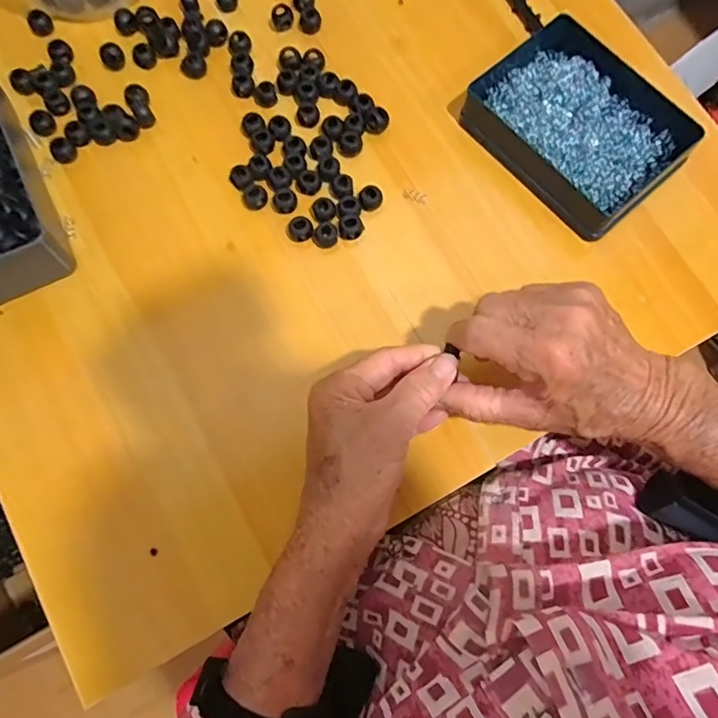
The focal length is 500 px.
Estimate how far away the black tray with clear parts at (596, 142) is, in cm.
37.9
